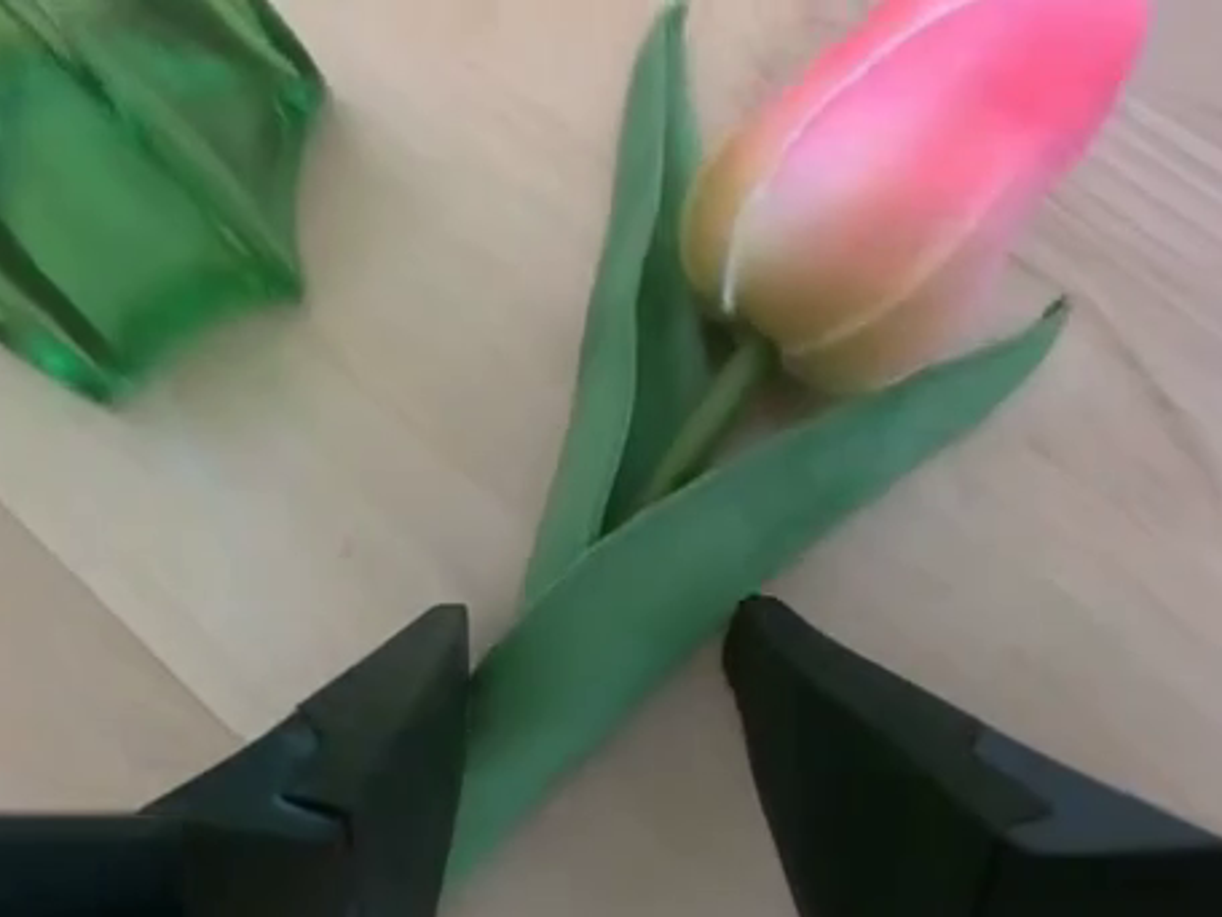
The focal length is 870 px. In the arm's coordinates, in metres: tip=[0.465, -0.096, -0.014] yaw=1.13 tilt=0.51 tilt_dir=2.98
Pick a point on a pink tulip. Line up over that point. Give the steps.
Pink tulip: at (915, 162)
Going straight down, the gripper lands at: (614, 636)
Offset right in the image ≈ 0.032 m
Offset up in the image ≈ 0.048 m
Image right, in the arm's axes = (cos(yaw), sin(yaw)) = (cos(1.13), sin(1.13)) = (0.427, 0.904)
Image up, in the arm's axes = (-sin(yaw), cos(yaw)) = (-0.904, 0.427)
Move = offset right × image right + offset up × image up = 0.032 × (0.427, 0.904) + 0.048 × (-0.904, 0.427) = (-0.030, 0.049) m
New position = tip + move = (0.465, -0.096) + (-0.030, 0.049) = (0.435, -0.047) m
Distance to move = √((-0.030)² + 0.049²) = 0.057 m
Already lined up (within 0.02 m)? 0.057 ≥ 0.02, so no
